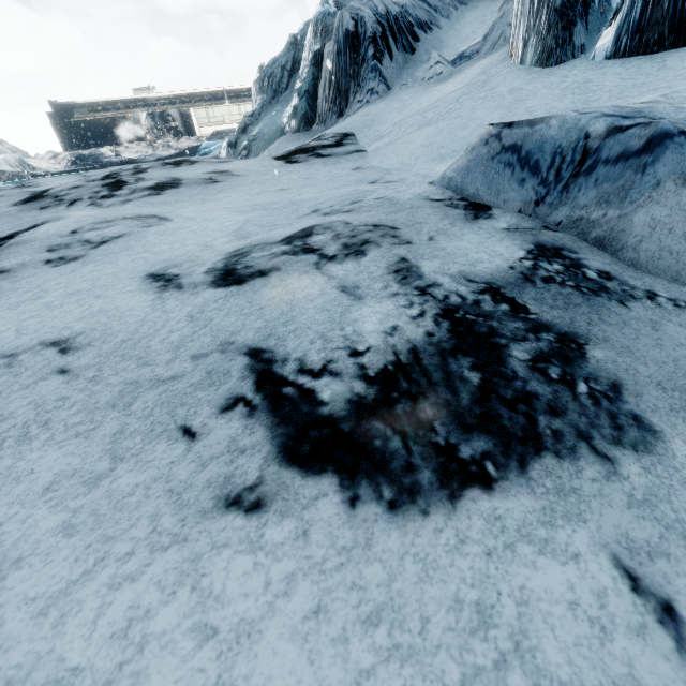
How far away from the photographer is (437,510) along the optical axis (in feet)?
2.60

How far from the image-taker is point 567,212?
2303mm

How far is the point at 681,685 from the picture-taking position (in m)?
0.58

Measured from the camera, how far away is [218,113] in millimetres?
38781

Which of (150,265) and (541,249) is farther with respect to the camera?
(150,265)

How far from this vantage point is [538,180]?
248cm

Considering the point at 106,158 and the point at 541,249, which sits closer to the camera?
the point at 541,249

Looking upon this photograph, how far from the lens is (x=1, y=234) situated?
373cm

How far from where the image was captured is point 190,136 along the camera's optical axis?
124 feet

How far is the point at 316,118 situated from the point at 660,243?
11410 mm

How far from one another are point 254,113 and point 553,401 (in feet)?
50.4

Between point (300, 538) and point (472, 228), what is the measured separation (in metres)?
2.11

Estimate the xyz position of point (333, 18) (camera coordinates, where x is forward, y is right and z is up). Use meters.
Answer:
(9.27, -0.25, 8.76)

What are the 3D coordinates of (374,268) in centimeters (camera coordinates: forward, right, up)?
(174, 16, 38)

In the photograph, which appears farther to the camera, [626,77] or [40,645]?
[626,77]

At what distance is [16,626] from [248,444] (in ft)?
1.78

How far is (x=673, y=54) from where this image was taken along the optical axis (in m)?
3.53

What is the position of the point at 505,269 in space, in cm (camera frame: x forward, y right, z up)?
(172, 82, 37)

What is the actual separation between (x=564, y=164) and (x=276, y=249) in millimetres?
2065

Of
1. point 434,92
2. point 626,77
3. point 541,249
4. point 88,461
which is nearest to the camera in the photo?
point 88,461

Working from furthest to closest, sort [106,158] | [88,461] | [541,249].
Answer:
[106,158] > [541,249] > [88,461]

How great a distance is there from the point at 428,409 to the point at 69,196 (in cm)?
615

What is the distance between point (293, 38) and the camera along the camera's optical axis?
12.9 metres
